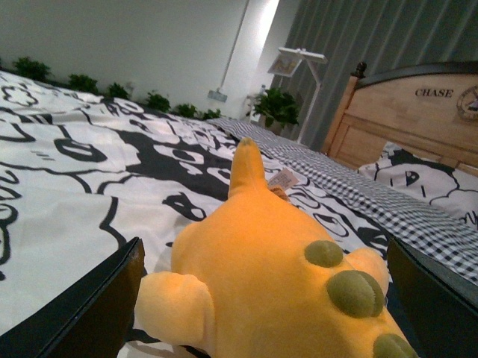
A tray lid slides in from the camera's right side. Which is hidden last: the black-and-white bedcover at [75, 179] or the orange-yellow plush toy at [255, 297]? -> The black-and-white bedcover
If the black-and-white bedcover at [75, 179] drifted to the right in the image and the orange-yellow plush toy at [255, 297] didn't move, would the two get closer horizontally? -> Yes
